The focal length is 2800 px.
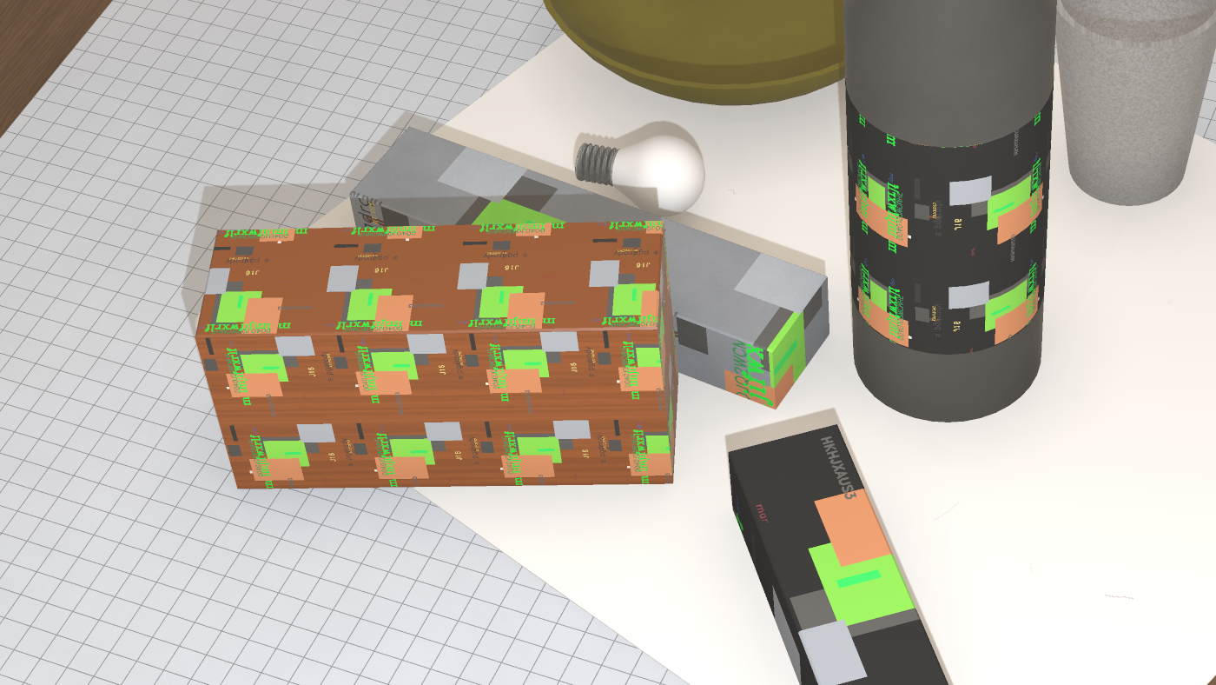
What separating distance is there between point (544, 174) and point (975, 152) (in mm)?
275

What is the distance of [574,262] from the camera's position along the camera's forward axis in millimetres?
1064

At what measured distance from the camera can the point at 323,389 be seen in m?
1.073

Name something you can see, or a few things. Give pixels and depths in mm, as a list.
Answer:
- bulb (647, 172): 1182 mm

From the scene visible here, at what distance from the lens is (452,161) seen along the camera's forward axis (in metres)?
1.189

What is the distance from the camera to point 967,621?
1047 mm

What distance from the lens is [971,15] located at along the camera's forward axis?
97.0 cm

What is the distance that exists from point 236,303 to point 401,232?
70 millimetres

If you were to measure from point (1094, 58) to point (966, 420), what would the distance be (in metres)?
0.154

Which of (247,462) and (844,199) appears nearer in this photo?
(247,462)

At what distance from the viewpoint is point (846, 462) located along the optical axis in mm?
1057

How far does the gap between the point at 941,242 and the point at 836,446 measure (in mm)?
88

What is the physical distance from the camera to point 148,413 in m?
1.154

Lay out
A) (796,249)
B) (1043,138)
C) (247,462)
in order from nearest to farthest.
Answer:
(1043,138), (247,462), (796,249)

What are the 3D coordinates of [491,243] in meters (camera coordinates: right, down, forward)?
(-0.045, -0.038, 1.075)

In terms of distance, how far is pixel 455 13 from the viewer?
131.0 cm

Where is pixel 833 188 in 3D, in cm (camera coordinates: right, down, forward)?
(9.7, -6.7, 120.9)

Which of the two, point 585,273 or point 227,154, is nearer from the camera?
point 585,273
